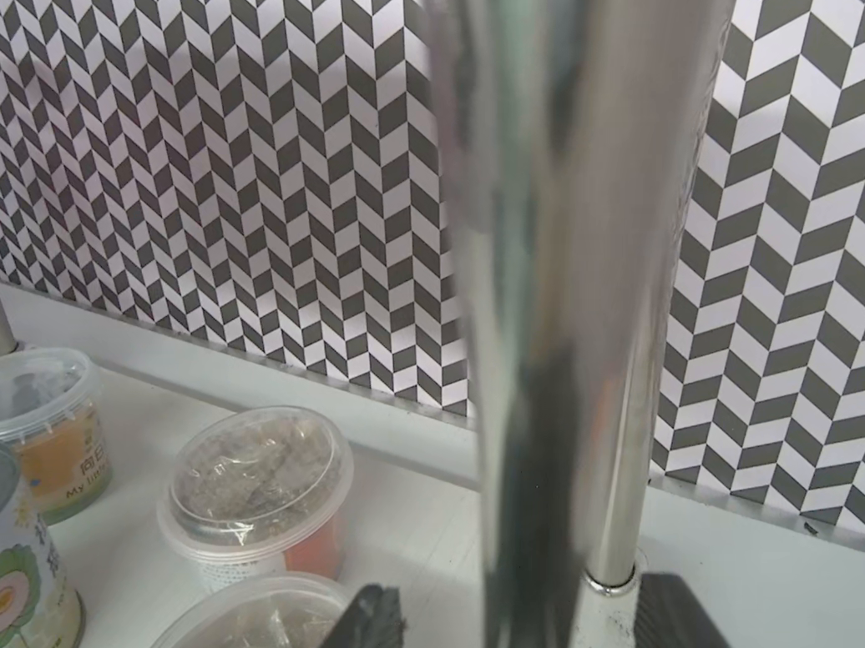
Q: Work out how far left or right the white-lidded jar at (250,502) is from the claw. Don't use digits.
A: ninety-nine millimetres left
Q: How far forward until the jaws are level with the white-lidded jar at (250,502)? Don't use digits.
A: one hundred three millimetres
